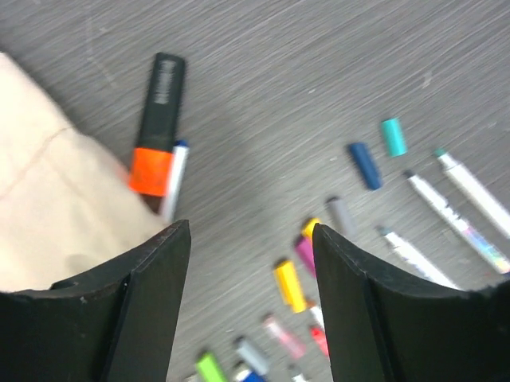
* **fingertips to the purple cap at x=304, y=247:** 10.9 cm
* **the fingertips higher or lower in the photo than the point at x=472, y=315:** higher
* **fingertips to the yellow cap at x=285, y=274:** 11.0 cm
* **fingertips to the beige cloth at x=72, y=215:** 11.3 cm
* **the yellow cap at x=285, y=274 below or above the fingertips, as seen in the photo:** below
